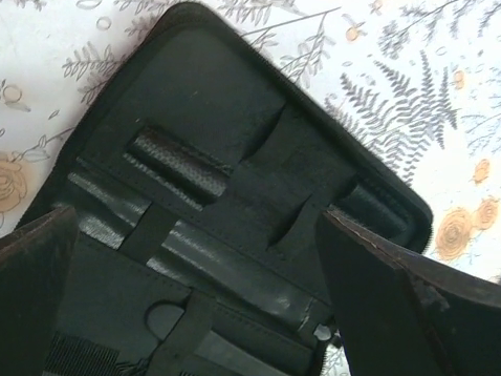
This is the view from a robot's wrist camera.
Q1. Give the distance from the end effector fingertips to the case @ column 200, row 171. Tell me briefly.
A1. From the fingertips, the distance to the case @ column 200, row 171 comes to 65 mm.

